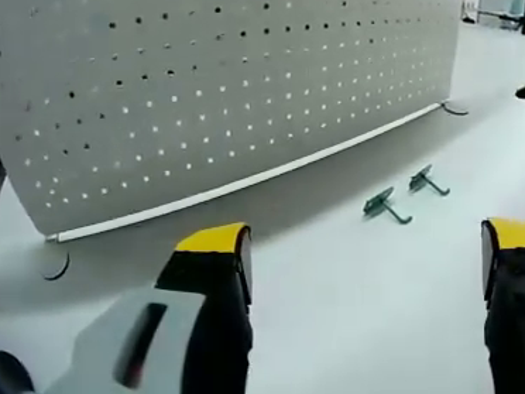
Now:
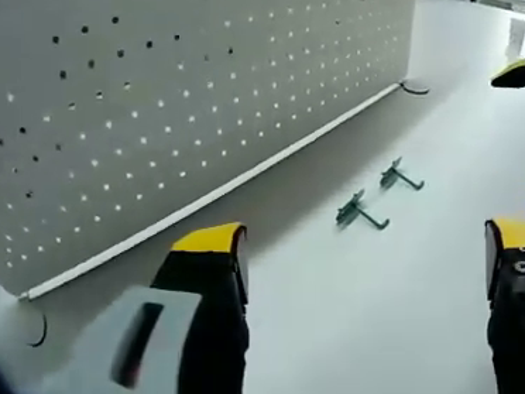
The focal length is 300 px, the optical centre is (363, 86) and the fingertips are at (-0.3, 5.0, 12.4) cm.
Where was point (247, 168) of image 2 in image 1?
[279, 164]
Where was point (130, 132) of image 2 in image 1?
[168, 114]
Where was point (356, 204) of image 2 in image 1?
[384, 200]
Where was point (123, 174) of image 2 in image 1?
[156, 150]
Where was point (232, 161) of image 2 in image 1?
[260, 155]
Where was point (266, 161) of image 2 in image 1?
[300, 159]
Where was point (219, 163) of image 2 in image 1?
[247, 155]
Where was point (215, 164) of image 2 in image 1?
[243, 156]
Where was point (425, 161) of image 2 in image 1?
[454, 171]
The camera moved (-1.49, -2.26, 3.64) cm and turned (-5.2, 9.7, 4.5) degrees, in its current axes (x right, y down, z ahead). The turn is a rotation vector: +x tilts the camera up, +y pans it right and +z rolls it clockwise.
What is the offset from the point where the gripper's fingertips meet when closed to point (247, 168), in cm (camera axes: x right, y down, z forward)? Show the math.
Match in image 1: (279, 164)
Lens distortion: too large to triangulate
Depth by eye ~ 31.5 cm
Right of the camera ~ -13.3 cm
Down from the camera ~ 9.3 cm
From the fingertips = (right, down, depth) - fingertips = (-13.3, 9.3, 31.5) - (-0.3, 5.0, 12.4) = (-13.0, 4.3, 19.1) cm
Would the fingertips close on that exact spot? no
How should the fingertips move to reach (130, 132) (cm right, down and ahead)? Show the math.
Match in image 1: (168, 114)
Lens distortion: too large to triangulate
Depth by eye ~ 18.9 cm
Right of the camera ~ -19.2 cm
Down from the camera ~ 3.7 cm
From the fingertips = (right, down, depth) - fingertips = (-19.2, 3.7, 18.9) - (-0.3, 5.0, 12.4) = (-18.9, -1.3, 6.5) cm
Would the fingertips close on that exact spot? no
